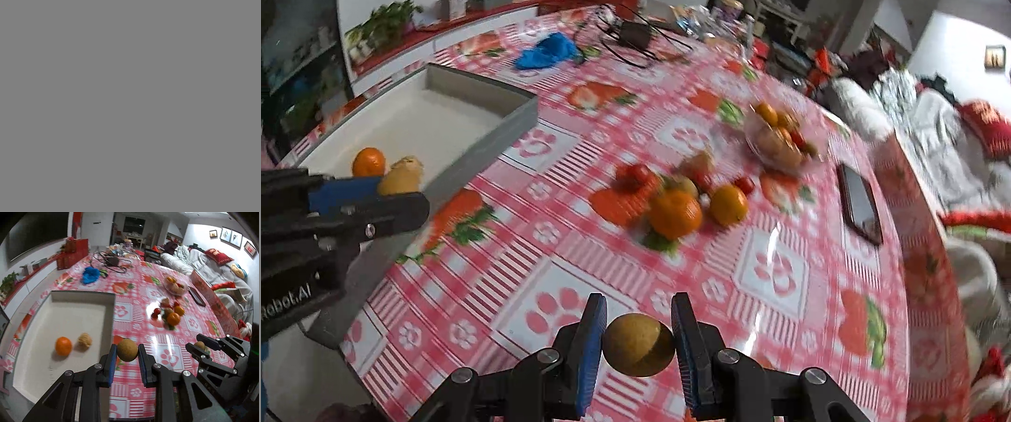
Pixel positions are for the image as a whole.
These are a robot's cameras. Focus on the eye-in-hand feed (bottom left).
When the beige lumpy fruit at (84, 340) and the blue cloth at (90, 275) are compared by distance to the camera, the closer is the beige lumpy fruit.
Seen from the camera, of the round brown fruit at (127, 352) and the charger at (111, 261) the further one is the charger.
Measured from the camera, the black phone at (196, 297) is 40.9 centimetres away.
